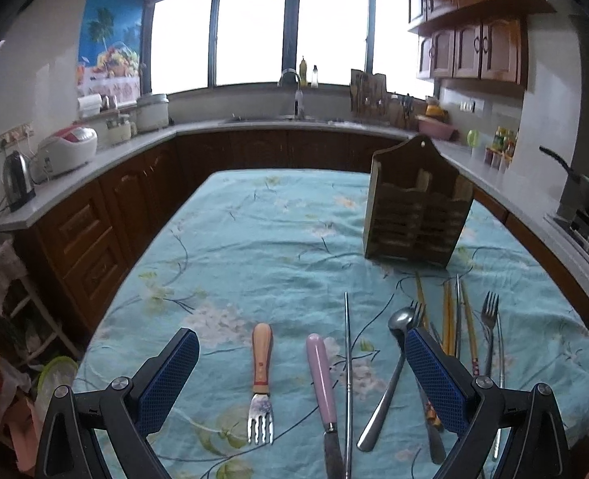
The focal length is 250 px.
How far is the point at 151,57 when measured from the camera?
5.003ft

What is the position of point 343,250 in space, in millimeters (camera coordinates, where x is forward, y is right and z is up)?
(324, 62, -14)

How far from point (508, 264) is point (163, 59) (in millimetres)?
2497

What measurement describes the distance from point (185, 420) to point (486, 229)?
57.9 centimetres

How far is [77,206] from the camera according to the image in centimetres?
67.7

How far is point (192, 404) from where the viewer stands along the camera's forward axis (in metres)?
0.14

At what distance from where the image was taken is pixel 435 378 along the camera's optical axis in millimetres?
71

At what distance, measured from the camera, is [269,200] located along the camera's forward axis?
44.1 centimetres

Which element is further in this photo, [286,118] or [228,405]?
[286,118]

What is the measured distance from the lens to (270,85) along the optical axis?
166.8cm

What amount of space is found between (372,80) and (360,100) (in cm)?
17.0

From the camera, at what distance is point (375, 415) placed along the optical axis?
14.2 cm

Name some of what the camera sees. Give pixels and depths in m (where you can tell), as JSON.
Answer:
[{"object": "big windows", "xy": [291, 33]}, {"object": "blue tablecloth", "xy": [266, 232], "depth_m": 0.356}]

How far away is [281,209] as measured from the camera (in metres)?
0.41

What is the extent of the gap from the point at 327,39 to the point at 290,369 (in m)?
2.18

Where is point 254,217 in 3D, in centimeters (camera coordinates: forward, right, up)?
(39.1, -6.1, 3.4)

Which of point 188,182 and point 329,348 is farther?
point 188,182

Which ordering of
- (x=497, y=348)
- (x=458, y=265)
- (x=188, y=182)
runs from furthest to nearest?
(x=188, y=182), (x=458, y=265), (x=497, y=348)
